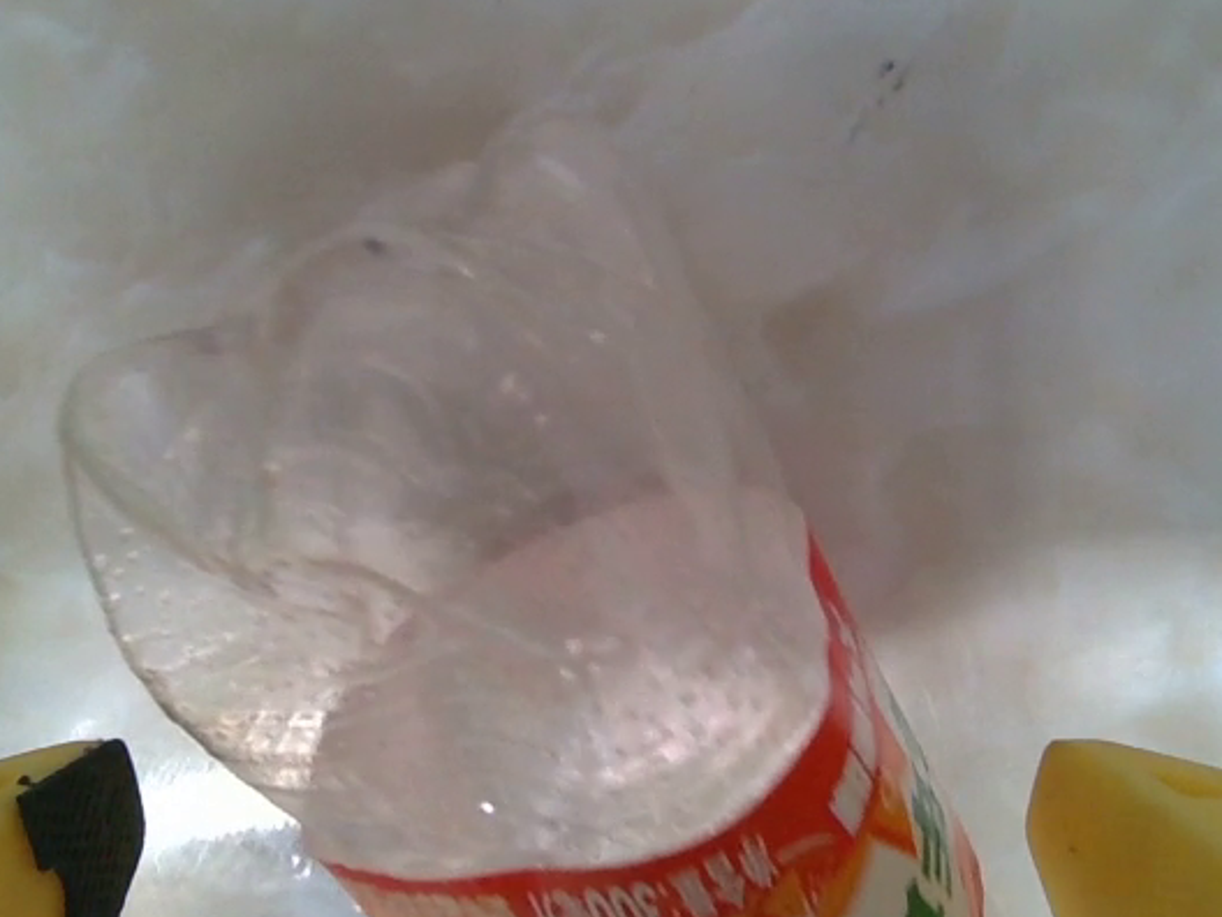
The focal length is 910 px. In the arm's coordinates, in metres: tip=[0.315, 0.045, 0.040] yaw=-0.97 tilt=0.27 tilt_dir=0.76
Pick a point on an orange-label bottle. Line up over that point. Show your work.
Orange-label bottle: pixel (843, 883)
Going straight down, the gripper lands at: (585, 786)
Gap right in the picture ≈ 0.024 m
Gap up in the picture ≈ -0.003 m
Picture right, in the arm's axes = (cos(yaw), sin(yaw)) = (cos(-0.97), sin(-0.97)) = (0.565, -0.825)
Picture up, in the arm's axes = (-sin(yaw), cos(yaw)) = (0.825, 0.565)
Move = gap right × picture right + gap up × picture up = 0.024 × (0.565, -0.825) + (-0.003) × (0.825, 0.565) = (0.011, -0.021) m
New position = tip + move = (0.315, 0.045) + (0.011, -0.021) = (0.326, 0.024) m
Length of the move = √(0.011² + (-0.021)²) = 0.024 m
Lined up to begin with (within 0.02 m)? 0.024 ≥ 0.02, so no
